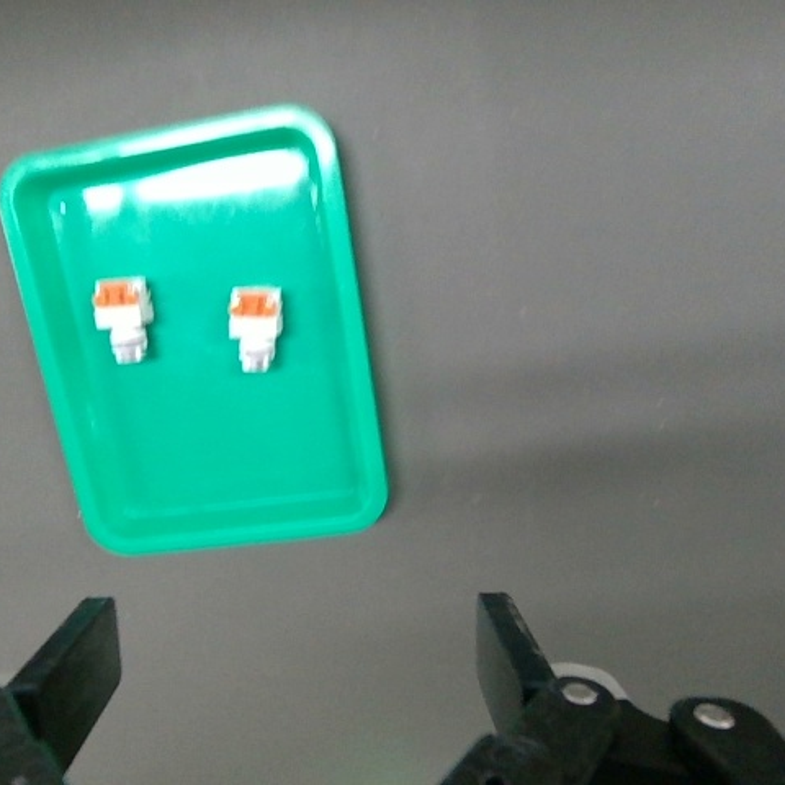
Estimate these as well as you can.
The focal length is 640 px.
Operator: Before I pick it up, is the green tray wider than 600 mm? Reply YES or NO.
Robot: NO
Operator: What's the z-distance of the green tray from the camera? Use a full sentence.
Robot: Relative to the camera, the green tray sits at a depth of 551 mm.
